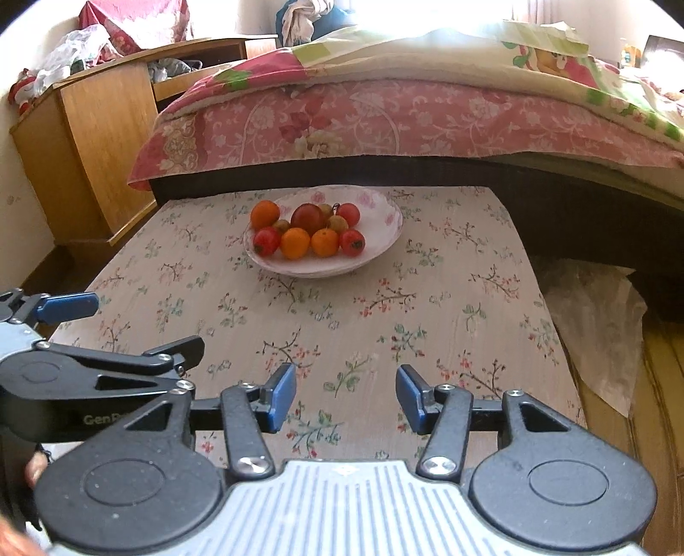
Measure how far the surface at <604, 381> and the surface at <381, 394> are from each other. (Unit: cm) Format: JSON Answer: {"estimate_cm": 53.5}
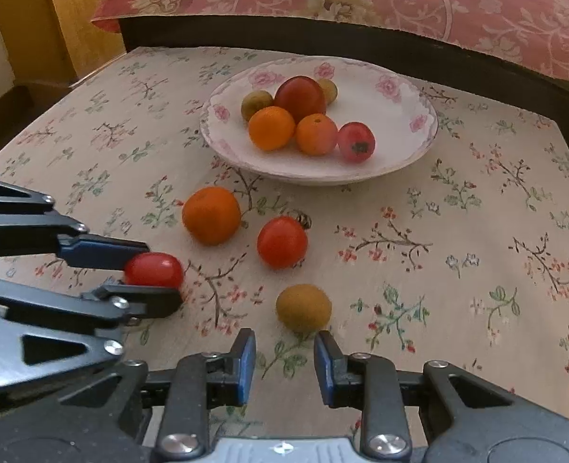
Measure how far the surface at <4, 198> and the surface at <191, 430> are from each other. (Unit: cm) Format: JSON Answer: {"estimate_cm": 15.6}
